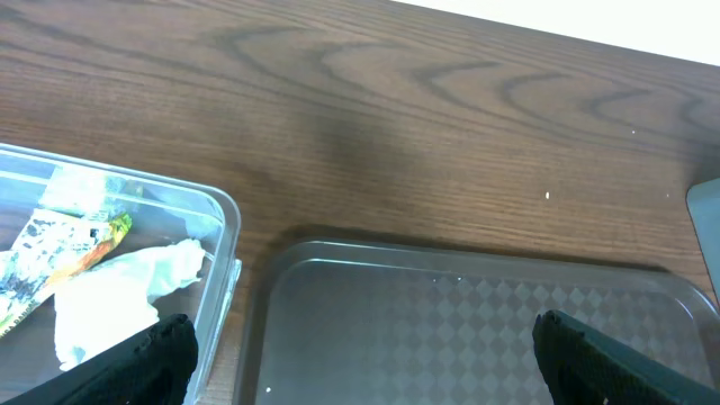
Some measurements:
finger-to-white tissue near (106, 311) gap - 21.1 centimeters
